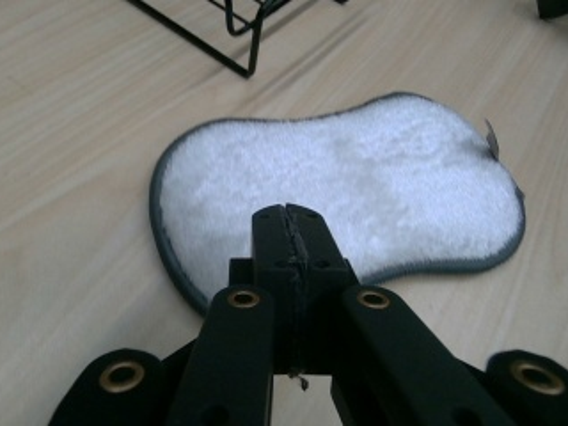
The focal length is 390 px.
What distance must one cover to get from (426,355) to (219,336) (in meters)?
0.031

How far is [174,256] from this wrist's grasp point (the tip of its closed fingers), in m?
0.052

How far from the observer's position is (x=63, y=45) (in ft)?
0.656

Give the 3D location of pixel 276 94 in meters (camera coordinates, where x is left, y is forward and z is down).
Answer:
(0.005, 0.211, -0.065)

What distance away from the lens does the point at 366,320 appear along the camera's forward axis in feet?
0.220

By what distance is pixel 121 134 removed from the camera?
0.586 feet

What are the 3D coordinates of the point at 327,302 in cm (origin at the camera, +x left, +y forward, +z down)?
(-0.9, 8.1, 1.8)

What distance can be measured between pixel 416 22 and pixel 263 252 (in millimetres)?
254

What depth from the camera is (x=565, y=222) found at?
8.12 inches

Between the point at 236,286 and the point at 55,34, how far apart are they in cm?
20.7

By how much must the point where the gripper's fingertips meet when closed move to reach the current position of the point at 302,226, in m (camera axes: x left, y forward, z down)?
(-0.005, -0.017, -0.004)

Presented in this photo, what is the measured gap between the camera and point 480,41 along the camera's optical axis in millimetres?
276

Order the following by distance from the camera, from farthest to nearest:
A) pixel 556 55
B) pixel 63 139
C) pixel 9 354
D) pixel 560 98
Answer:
pixel 556 55, pixel 560 98, pixel 63 139, pixel 9 354

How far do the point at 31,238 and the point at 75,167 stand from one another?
37 mm

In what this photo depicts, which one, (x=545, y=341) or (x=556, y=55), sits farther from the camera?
(x=556, y=55)

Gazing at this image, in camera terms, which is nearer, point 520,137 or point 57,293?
point 57,293

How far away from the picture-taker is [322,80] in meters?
0.225

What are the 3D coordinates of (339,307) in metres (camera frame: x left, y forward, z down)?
(-0.010, 0.074, 0.018)

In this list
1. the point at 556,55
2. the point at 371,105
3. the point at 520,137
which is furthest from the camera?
the point at 556,55

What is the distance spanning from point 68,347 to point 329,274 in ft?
0.347

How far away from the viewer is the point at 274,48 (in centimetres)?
23.1

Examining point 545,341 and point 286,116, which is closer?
point 545,341

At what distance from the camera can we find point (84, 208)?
15.7 cm

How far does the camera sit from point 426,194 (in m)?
0.171

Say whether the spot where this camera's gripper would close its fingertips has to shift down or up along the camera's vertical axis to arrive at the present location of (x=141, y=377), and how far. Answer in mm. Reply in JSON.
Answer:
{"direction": "down", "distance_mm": 17}

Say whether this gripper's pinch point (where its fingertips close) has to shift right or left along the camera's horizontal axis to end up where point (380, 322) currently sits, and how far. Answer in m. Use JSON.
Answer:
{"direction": "right", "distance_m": 0.017}

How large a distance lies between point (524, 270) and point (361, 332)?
157mm
